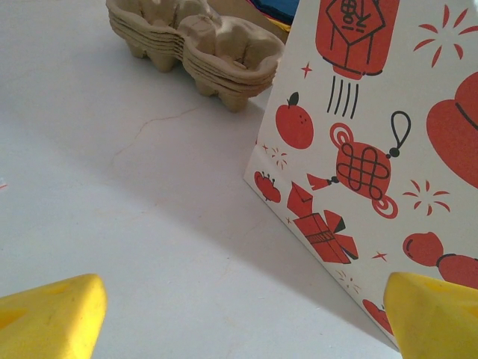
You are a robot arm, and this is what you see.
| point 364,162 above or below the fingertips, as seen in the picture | above |
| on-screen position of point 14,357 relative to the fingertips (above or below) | below |
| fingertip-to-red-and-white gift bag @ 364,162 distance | 5 inches |
